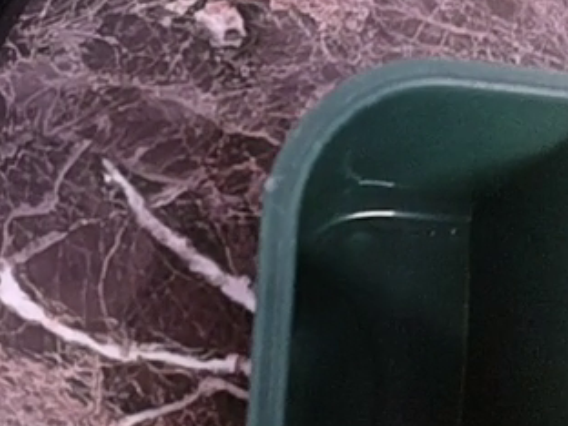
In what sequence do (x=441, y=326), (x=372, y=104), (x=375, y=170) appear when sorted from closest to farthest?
1. (x=372, y=104)
2. (x=375, y=170)
3. (x=441, y=326)

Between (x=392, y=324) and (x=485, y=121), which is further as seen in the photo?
(x=392, y=324)

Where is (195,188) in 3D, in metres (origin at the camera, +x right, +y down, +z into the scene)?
(-0.025, -0.007, 0.178)

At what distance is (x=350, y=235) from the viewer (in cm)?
17.8

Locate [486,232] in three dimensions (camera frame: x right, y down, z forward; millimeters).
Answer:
(56, 6, 167)

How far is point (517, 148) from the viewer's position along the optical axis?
129mm

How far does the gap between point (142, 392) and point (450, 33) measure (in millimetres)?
144

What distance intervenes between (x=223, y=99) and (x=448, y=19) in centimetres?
7.8

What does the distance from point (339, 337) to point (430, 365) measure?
0.093 ft

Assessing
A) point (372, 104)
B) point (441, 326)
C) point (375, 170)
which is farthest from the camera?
point (441, 326)

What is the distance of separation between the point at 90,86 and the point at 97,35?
0.017 meters

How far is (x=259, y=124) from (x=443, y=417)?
0.333 feet

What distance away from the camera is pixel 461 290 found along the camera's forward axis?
0.585ft

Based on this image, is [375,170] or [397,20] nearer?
[375,170]

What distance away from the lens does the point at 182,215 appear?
0.176 meters

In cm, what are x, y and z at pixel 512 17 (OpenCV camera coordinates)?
(7.8, -6.4, 19.4)

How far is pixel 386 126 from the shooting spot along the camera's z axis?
117 mm

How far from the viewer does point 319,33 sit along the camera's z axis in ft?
0.615

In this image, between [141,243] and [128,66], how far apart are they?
0.177 feet

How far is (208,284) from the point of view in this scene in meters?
0.174

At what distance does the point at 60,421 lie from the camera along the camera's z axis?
165mm

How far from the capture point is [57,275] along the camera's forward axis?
0.171 meters

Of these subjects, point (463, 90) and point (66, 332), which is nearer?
point (463, 90)
